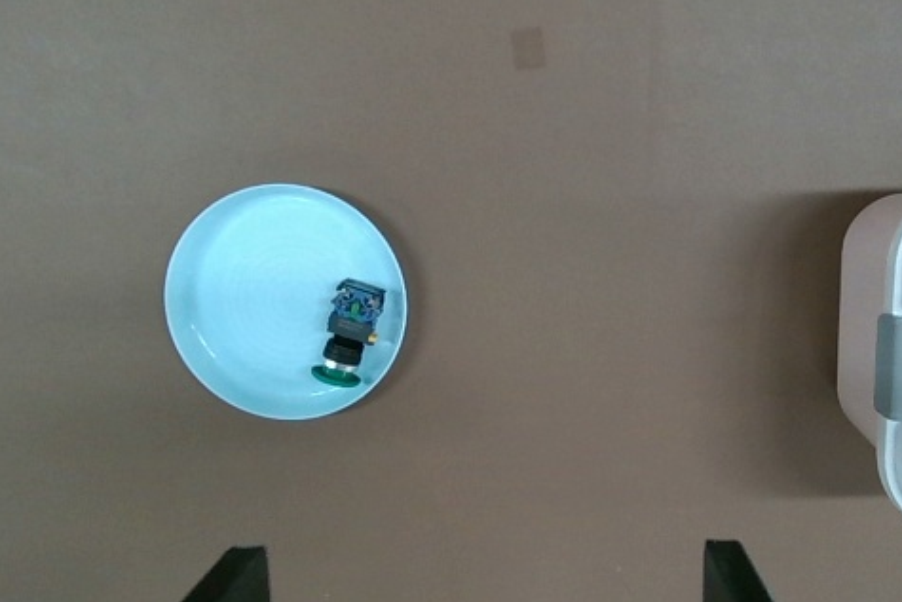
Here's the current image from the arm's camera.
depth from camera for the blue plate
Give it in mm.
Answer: 574 mm
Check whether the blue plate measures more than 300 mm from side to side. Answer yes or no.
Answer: no
